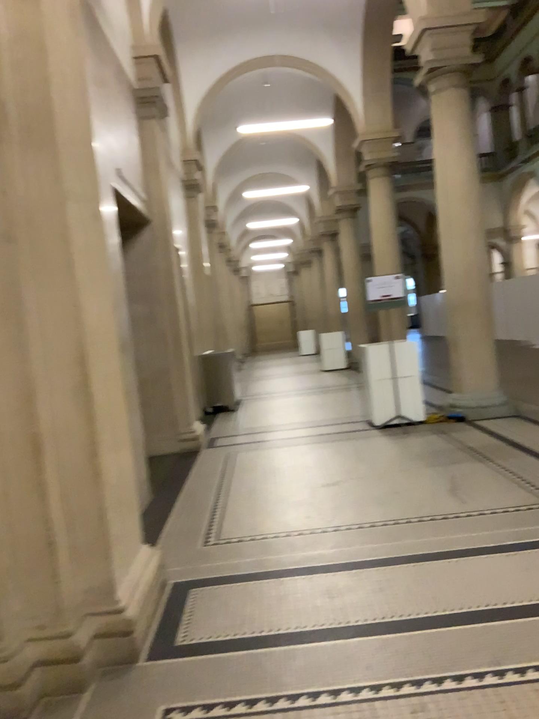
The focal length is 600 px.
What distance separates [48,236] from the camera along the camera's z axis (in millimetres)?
2639

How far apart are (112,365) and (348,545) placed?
1785 millimetres

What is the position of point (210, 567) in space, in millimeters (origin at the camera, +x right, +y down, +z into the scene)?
(-351, 1226, 3516)

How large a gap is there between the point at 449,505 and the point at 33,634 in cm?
277

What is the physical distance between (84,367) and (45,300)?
34 centimetres

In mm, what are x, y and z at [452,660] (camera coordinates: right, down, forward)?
(714, 1191, 2371)

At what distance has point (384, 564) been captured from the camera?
331 cm

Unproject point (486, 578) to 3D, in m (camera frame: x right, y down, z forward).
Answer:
(1.07, 1.10, 3.01)

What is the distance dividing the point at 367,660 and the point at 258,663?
45cm

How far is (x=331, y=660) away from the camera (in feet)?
8.05

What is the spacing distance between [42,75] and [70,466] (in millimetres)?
1723

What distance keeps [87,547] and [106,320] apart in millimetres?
1070

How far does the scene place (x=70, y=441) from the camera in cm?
264

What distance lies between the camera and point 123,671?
2.56m

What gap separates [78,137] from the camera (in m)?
2.89

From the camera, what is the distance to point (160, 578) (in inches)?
136

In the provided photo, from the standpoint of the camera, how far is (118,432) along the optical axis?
3043 mm

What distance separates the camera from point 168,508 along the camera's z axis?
15.6 feet
